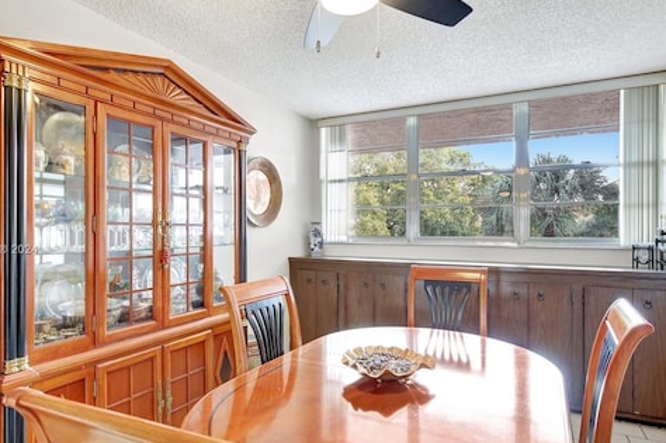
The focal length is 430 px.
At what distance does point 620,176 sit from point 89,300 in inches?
150

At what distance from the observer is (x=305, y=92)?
3.73m

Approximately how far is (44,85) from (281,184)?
2430 mm

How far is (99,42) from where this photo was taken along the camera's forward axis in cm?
237

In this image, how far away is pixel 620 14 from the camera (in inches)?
98.6

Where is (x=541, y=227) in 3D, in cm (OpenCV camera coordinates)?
(176, 6, 380)

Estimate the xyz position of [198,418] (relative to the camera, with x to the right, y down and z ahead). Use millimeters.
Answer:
(-372, 545, 1148)

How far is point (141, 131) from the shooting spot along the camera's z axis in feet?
7.08

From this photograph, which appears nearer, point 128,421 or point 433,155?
point 128,421

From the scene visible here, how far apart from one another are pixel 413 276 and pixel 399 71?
5.13ft

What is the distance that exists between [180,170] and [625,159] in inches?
130

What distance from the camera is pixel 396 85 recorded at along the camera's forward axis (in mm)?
3577

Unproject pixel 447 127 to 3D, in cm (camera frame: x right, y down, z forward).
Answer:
(105, -86, 415)

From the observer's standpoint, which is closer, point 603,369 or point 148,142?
point 603,369

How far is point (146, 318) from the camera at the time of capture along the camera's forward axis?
2146 mm

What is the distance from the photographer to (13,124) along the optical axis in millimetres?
1579

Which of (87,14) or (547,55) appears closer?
(87,14)

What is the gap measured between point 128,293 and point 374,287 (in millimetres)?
2242

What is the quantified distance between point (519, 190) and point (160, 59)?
302 cm

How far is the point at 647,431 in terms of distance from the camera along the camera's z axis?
2.92 metres

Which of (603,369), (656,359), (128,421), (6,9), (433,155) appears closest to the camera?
(128,421)

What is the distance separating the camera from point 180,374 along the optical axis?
2260mm

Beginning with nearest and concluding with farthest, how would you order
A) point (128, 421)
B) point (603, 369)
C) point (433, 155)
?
point (128, 421), point (603, 369), point (433, 155)
